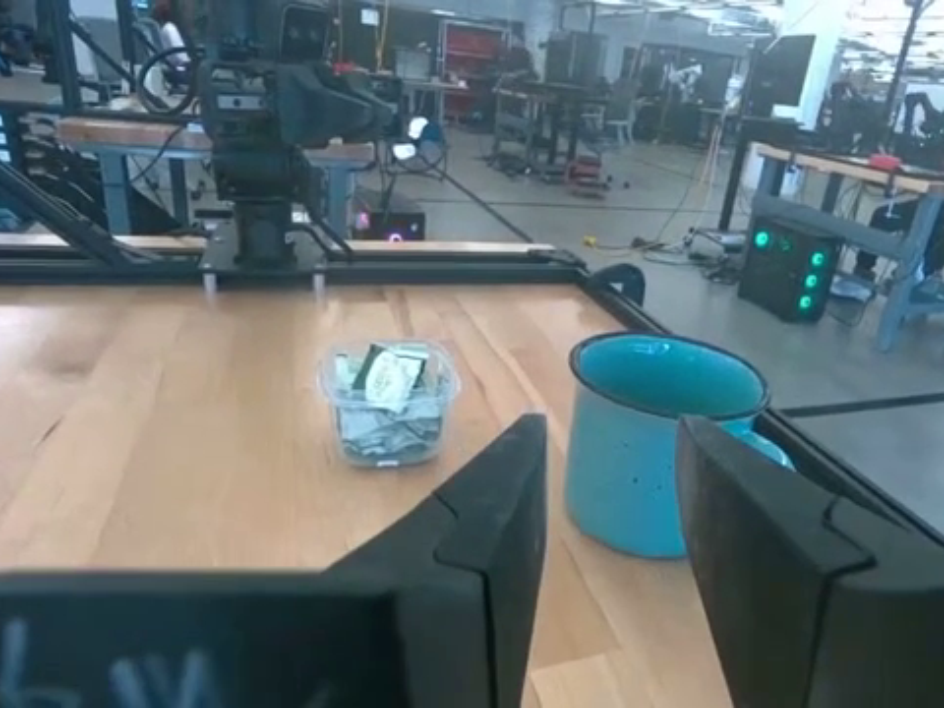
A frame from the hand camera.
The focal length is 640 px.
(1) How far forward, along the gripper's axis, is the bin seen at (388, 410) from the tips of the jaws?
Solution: 25.8 centimetres
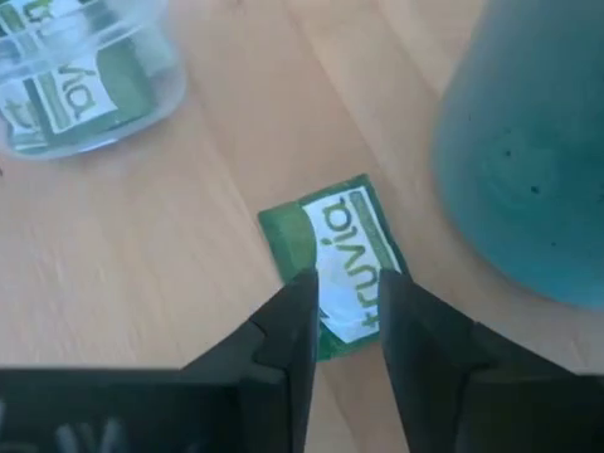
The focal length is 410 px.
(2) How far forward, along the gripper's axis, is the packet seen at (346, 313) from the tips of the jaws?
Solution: 1.3 centimetres
